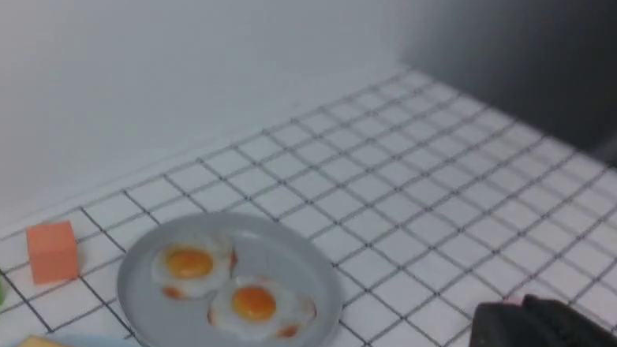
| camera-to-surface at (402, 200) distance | 29.7 inches |
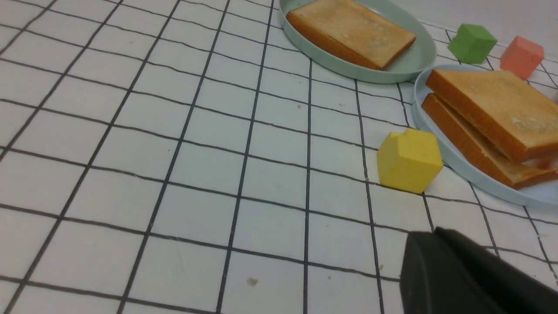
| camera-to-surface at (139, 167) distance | 10.2 inches |
